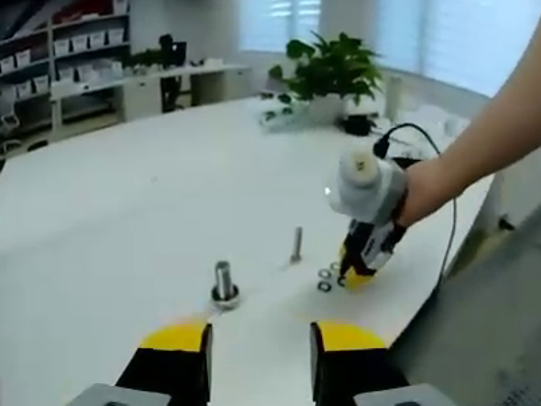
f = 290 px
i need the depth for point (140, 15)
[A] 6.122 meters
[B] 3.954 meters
B
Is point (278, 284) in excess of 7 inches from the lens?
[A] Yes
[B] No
A
